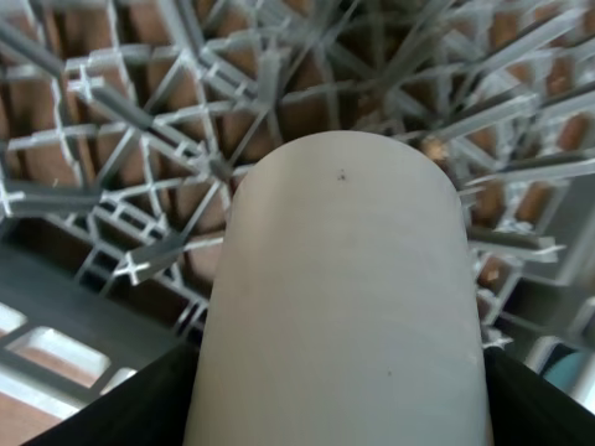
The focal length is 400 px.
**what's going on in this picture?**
a smooth, pale object with a rounded end is held between dark gripper fingers above a grey plastic rack or basket with an open grid.

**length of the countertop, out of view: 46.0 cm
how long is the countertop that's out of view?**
46.0 cm

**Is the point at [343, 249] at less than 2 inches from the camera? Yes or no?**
No.

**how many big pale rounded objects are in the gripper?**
just one

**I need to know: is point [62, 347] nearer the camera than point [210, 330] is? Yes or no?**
No.

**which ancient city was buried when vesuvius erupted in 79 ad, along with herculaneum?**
pompeii

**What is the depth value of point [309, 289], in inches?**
3.0 inches.

